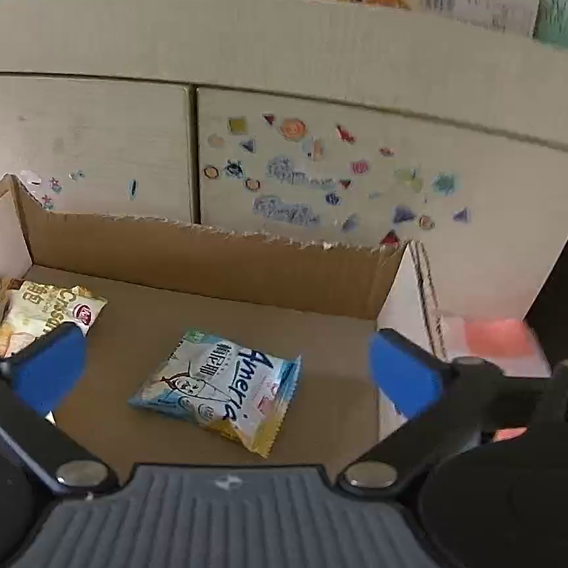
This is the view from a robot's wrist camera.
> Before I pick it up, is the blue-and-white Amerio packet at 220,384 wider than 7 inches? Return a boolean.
False
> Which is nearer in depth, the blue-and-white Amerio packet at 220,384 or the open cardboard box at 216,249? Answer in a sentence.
In the comparison between the blue-and-white Amerio packet at 220,384 and the open cardboard box at 216,249, the closer to the camera is the blue-and-white Amerio packet.
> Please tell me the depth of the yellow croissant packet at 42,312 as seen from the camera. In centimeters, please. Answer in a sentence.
The yellow croissant packet at 42,312 sits 26.5 centimeters from the camera.
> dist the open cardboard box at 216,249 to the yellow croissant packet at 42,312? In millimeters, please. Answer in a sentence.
The yellow croissant packet at 42,312 lies at a distance from the open cardboard box at 216,249 of about 120 millimeters.
